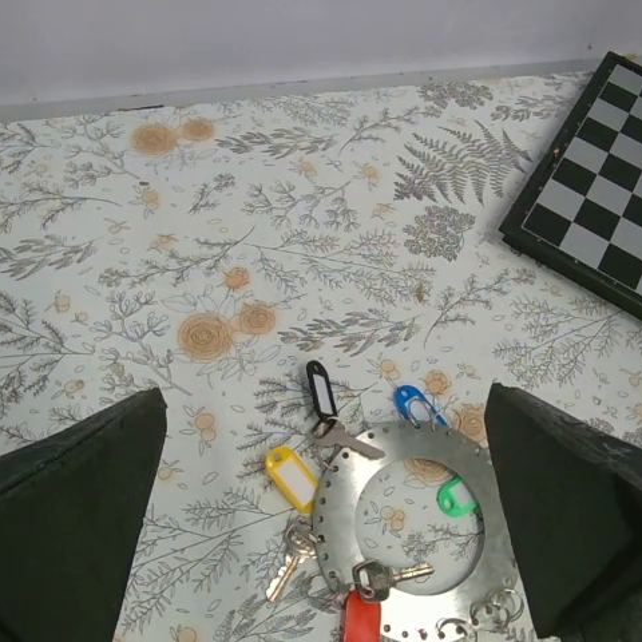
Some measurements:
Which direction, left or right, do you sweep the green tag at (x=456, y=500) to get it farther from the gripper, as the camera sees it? Right.
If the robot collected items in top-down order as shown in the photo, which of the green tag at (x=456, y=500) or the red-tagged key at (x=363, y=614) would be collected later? The red-tagged key.
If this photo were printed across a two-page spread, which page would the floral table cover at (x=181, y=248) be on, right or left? Left.
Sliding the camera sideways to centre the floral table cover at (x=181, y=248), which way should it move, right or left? Left.
